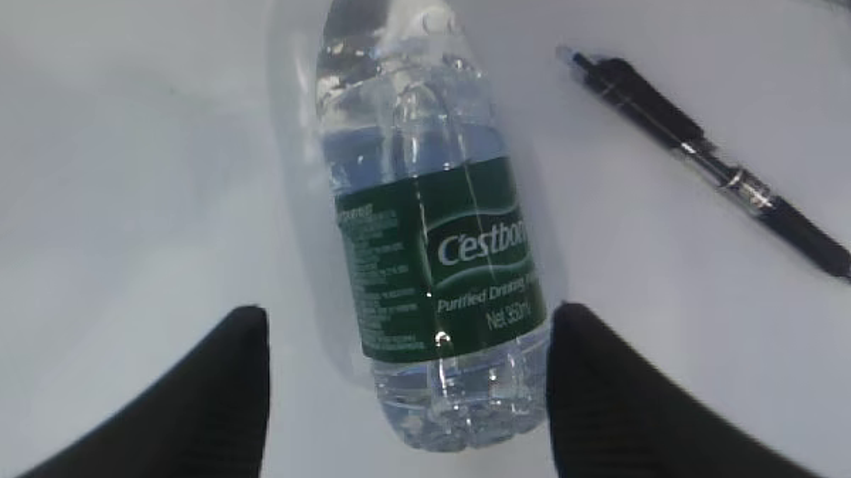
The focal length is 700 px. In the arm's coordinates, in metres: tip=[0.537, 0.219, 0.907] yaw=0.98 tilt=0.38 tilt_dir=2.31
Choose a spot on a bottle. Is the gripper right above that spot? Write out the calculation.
Bottle: pixel (440, 261)
Spot straight below the gripper: (378, 276)
Offset right in the picture ≈ 0.017 m
Offset up in the picture ≈ 0.004 m
Picture right, in the arm's axes = (cos(yaw), sin(yaw)) = (cos(0.98), sin(0.98)) = (0.557, 0.830)
Picture up, in the arm's axes = (-sin(yaw), cos(yaw)) = (-0.830, 0.557)
Move = offset right * picture right + offset up * picture up = 0.017 * (0.557, 0.830) + 0.004 * (-0.830, 0.557) = (0.006, 0.016) m
Target = tip + move = (0.537, 0.219) + (0.006, 0.016) = (0.543, 0.235) m
Distance to move = sqrt(0.006^2 + 0.016^2) = 0.017 m
Lined up (within 0.02 m)? 0.017 < 0.02, so yes
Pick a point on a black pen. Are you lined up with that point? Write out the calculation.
Black pen: pixel (613, 80)
Spot straight below the gripper: (378, 276)
Offset right in the picture ≈ 0.090 m
Offset up in the picture ≈ 0.067 m
Picture right, in the arm's axes = (cos(yaw), sin(yaw)) = (cos(0.98), sin(0.98)) = (0.557, 0.830)
Picture up, in the arm's axes = (-sin(yaw), cos(yaw)) = (-0.830, 0.557)
Move = offset right * picture right + offset up * picture up = 0.090 * (0.557, 0.830) + 0.067 * (-0.830, 0.557) = (-0.005, 0.112) m
Target = tip + move = (0.537, 0.219) + (-0.005, 0.112) = (0.532, 0.331) m
Distance to move = sqrt((-0.005)^2 + 0.112^2) = 0.112 m
Lined up (within 0.02 m)? 0.112 >= 0.02, so no
